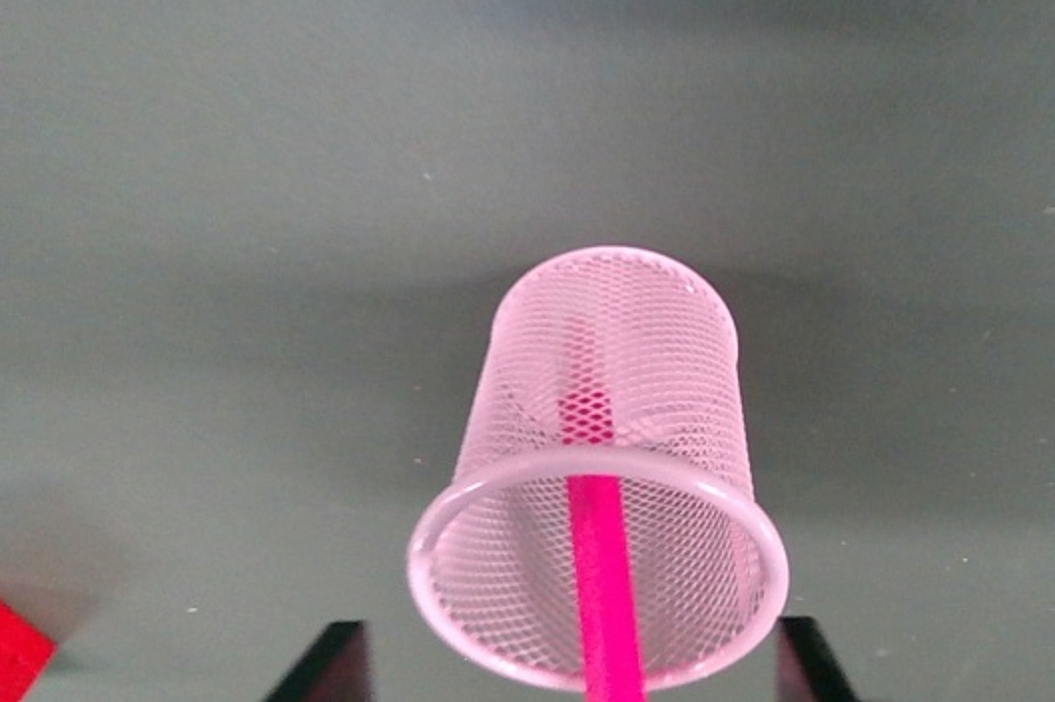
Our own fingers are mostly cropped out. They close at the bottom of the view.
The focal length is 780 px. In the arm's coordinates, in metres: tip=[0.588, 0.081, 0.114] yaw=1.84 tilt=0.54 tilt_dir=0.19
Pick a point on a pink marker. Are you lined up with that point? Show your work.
Pink marker: pixel (605, 613)
Spot straight below the gripper: (589, 543)
Offset right in the picture ≈ 0.005 m
Offset up in the picture ≈ -0.014 m
Picture right, in the arm's axes = (cos(yaw), sin(yaw)) = (cos(1.84), sin(1.84)) = (-0.266, 0.964)
Picture up, in the arm's axes = (-sin(yaw), cos(yaw)) = (-0.964, -0.266)
Move = offset right · picture right + offset up · picture up = 0.005 · (-0.266, 0.964) + (-0.014) · (-0.964, -0.266) = (0.012, 0.009) m
Target = tip + move = (0.588, 0.081) + (0.012, 0.009) = (0.600, 0.090) m
Length of the move = √(0.012² + 0.009²) = 0.015 m
Lined up (within 0.02 m)? 0.015 < 0.02, so yes
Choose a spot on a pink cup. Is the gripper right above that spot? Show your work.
Pink cup: pixel (639, 353)
Spot straight below the gripper: (589, 543)
Offset right in the picture ≈ 0.013 m
Offset up in the picture ≈ 0.038 m
Picture right, in the arm's axes = (cos(yaw), sin(yaw)) = (cos(1.84), sin(1.84)) = (-0.266, 0.964)
Picture up, in the arm's axes = (-sin(yaw), cos(yaw)) = (-0.964, -0.266)
Move = offset right · picture right + offset up · picture up = 0.013 · (-0.266, 0.964) + 0.038 · (-0.964, -0.266) = (-0.040, 0.002) m
Target = tip + move = (0.588, 0.081) + (-0.040, 0.002) = (0.548, 0.083) m
Length of the move = √((-0.040)² + 0.002²) = 0.040 m
Lined up (within 0.02 m)? 0.040 ≥ 0.02, so no
